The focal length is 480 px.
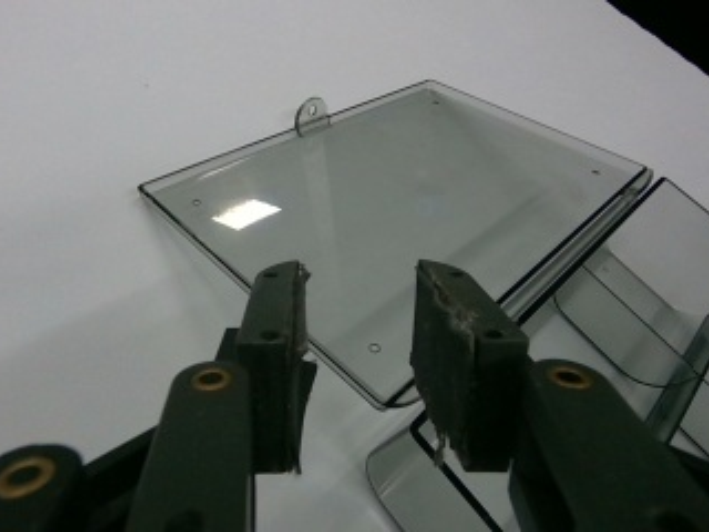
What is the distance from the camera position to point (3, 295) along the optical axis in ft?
0.46

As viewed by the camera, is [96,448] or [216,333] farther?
[216,333]

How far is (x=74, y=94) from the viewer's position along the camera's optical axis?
196 millimetres

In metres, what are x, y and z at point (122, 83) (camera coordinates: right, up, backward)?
(-0.105, 0.083, -0.209)

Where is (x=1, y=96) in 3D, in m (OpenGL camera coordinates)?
(-0.142, 0.068, -0.182)

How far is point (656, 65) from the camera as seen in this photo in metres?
0.45

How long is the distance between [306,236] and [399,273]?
1.61 inches

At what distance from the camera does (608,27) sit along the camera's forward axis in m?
0.46

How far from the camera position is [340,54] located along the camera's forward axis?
282mm

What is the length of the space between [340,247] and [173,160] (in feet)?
0.25

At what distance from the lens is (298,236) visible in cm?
19.4

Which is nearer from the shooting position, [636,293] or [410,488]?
[410,488]

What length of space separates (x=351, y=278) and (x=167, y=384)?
3.11 inches

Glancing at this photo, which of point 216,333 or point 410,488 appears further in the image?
point 216,333

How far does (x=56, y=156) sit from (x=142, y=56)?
0.08m

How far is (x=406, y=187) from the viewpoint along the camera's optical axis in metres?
0.23

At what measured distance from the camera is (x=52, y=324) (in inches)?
5.56

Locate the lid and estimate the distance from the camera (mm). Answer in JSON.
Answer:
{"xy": [406, 180], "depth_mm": 235}
